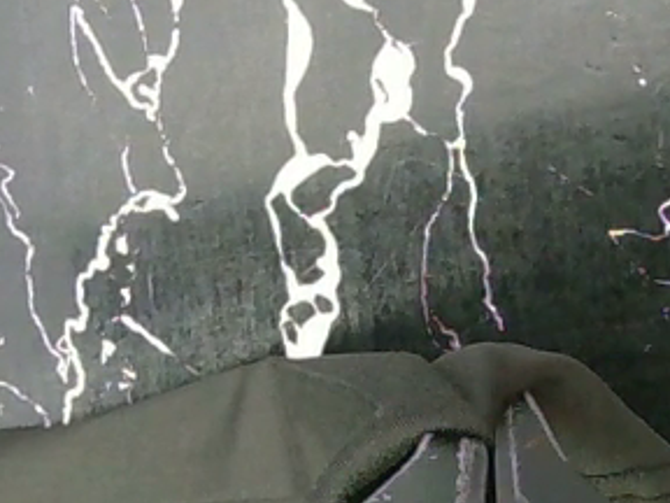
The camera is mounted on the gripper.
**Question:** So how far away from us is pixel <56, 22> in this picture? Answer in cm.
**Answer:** 27.9

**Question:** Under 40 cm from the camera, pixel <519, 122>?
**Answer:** Yes.

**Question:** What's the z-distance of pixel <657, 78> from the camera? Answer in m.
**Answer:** 0.213

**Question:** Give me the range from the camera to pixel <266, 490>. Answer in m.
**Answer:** 0.239

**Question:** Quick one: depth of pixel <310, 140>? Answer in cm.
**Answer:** 24.7

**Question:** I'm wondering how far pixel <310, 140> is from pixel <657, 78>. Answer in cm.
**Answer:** 9.1

